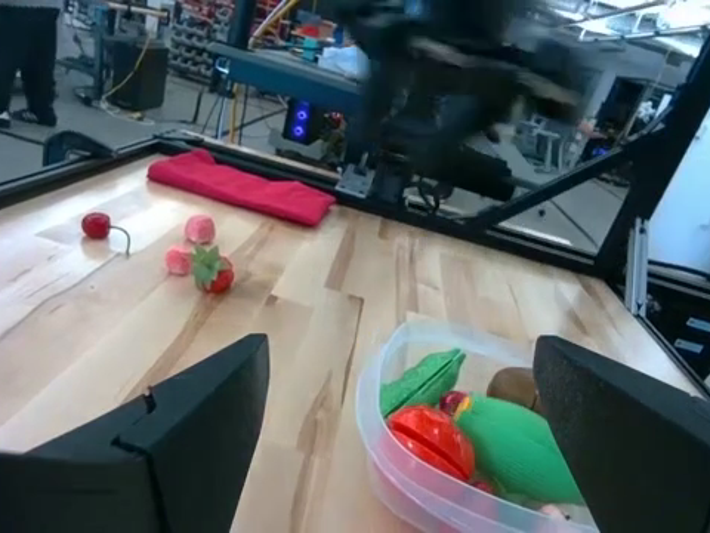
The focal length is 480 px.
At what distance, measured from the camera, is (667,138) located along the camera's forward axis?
2.208ft

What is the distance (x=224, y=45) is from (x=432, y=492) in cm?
126.1

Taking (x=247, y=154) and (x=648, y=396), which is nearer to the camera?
(x=648, y=396)

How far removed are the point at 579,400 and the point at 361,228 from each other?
65.7 cm

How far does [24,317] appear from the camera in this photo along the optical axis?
34.2cm

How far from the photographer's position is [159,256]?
0.488m

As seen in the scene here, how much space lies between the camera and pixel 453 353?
1.199ft

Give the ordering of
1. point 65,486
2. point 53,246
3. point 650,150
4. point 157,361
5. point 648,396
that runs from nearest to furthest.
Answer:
1. point 65,486
2. point 648,396
3. point 157,361
4. point 53,246
5. point 650,150

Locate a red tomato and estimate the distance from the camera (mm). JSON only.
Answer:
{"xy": [434, 438], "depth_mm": 261}

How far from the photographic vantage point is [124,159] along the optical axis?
2.390 ft

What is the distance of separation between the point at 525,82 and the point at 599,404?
23.1 cm

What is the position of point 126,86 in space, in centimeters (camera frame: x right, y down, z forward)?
(-195.9, -154.0, 411.7)

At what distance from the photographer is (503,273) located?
725 mm

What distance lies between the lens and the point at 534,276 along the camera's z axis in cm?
74.8

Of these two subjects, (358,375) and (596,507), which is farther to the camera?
(358,375)

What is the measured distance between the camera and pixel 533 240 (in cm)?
84.8

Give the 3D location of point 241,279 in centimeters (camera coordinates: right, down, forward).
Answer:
(-11.5, 1.3, 49.0)

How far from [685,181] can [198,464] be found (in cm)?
421.6
